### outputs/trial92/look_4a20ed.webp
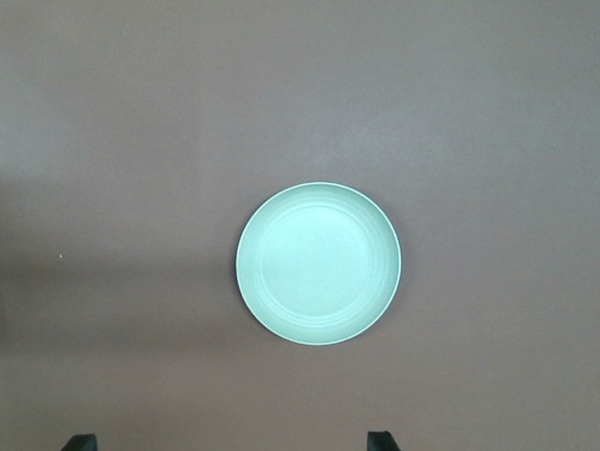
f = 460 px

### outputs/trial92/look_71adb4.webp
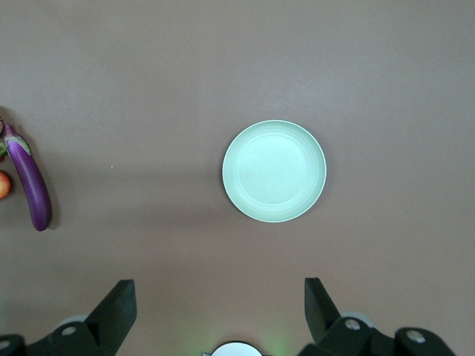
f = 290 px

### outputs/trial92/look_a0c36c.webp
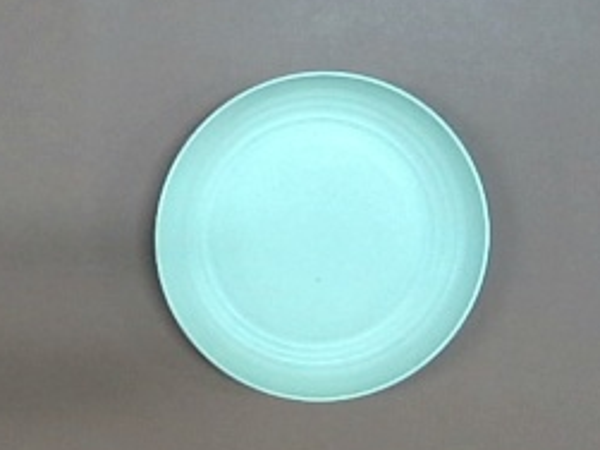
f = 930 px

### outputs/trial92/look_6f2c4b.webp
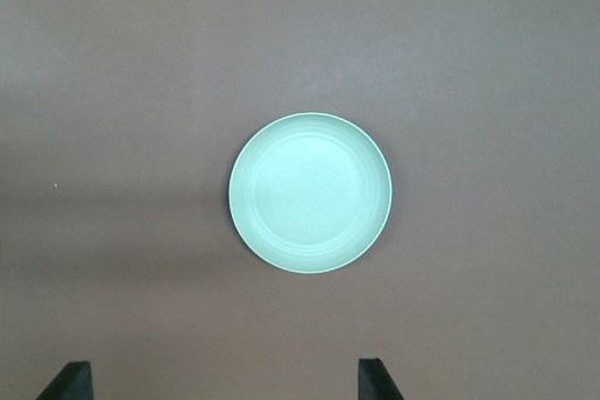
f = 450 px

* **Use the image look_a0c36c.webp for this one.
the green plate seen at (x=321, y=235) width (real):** 22.6cm
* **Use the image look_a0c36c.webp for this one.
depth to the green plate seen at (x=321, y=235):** 63.5cm
